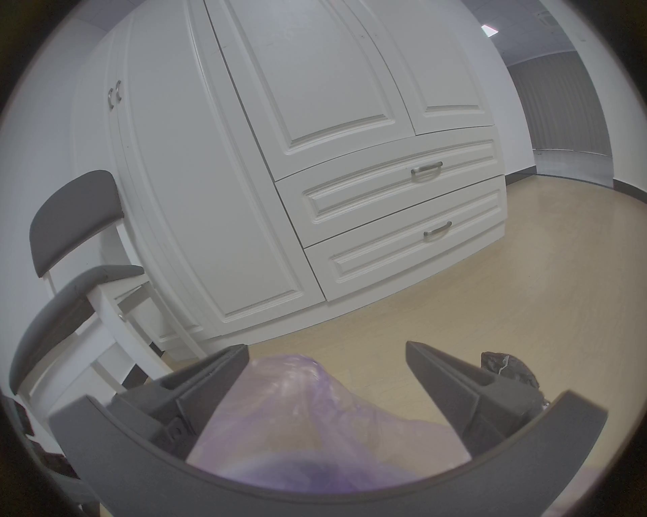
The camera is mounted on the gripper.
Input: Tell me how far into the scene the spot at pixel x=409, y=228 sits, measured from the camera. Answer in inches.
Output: approximately 18 inches
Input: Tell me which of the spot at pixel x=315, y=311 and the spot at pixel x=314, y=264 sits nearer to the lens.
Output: the spot at pixel x=314, y=264
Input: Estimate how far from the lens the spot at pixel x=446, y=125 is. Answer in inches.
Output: approximately 14 inches
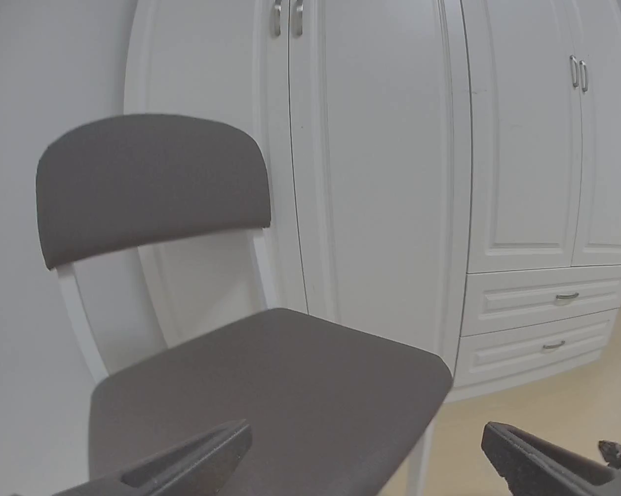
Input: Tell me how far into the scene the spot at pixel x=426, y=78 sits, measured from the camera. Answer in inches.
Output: approximately 19 inches
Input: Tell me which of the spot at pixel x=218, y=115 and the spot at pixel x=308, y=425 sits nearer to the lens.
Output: the spot at pixel x=308, y=425
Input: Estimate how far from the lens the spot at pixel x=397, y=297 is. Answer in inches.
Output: approximately 23 inches
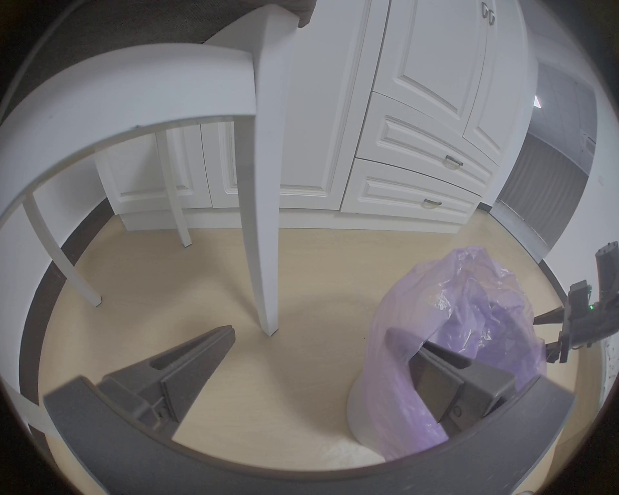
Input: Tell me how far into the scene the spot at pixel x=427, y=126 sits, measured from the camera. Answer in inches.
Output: approximately 14 inches
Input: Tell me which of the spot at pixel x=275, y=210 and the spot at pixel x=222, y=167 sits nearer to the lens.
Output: the spot at pixel x=275, y=210
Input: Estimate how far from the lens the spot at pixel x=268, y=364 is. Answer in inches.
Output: approximately 11 inches
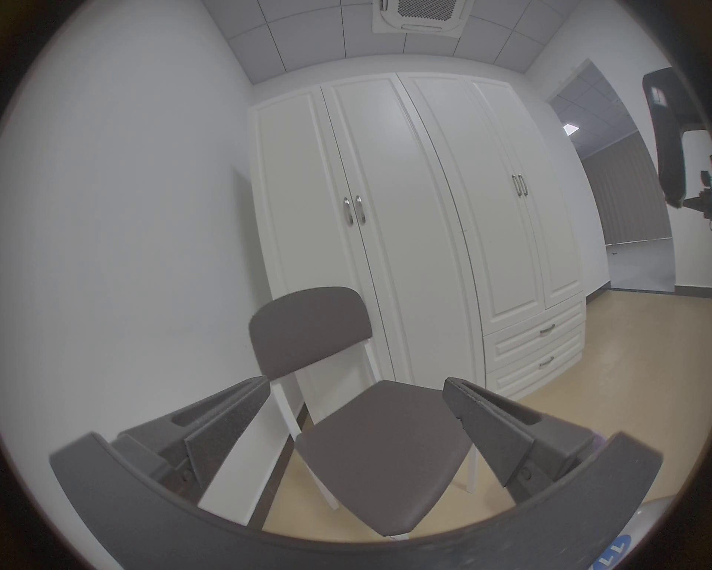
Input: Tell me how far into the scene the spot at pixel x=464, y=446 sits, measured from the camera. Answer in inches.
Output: approximately 11 inches
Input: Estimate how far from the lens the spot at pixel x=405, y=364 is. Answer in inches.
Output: approximately 28 inches
